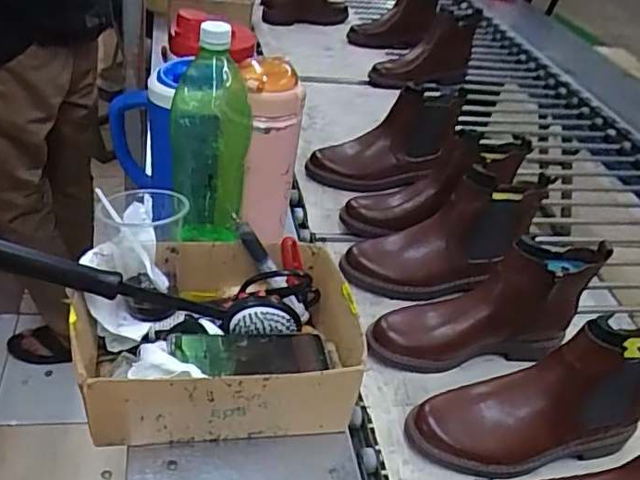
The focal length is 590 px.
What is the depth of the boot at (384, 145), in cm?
102.1
